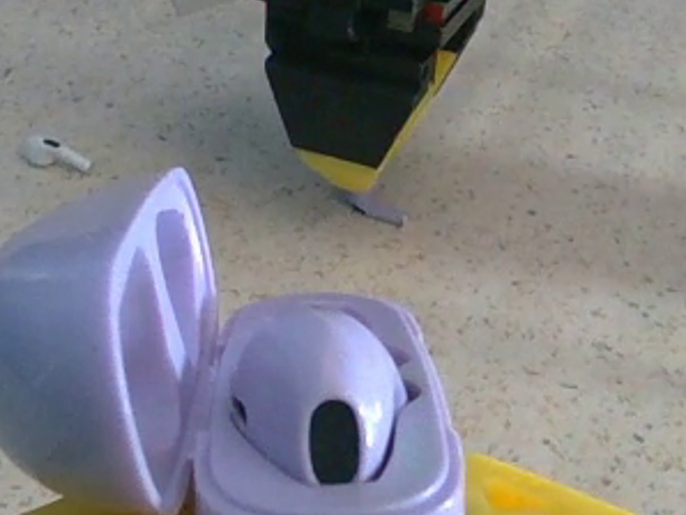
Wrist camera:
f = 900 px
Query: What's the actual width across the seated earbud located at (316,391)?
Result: 13 millimeters
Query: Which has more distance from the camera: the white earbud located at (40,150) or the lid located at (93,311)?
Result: the white earbud
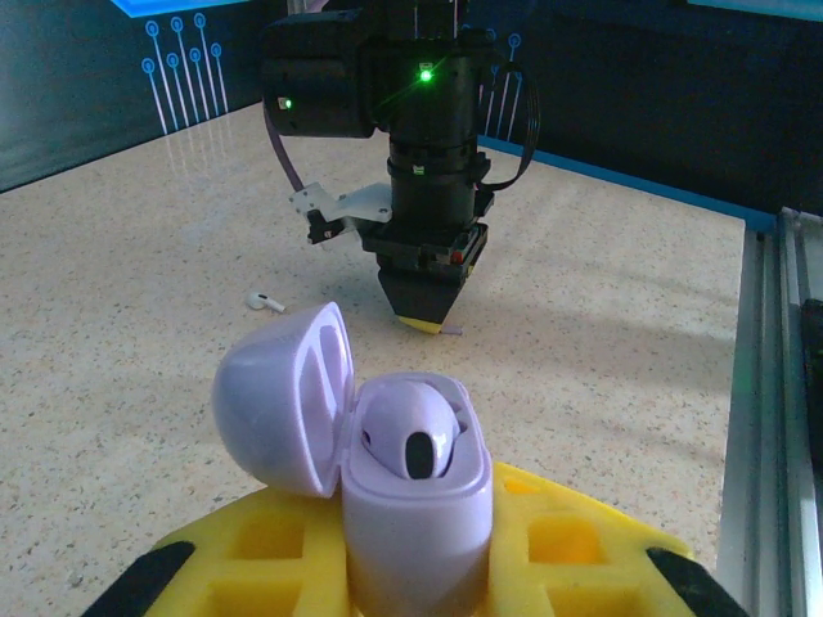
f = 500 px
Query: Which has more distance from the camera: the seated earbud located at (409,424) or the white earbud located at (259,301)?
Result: the white earbud
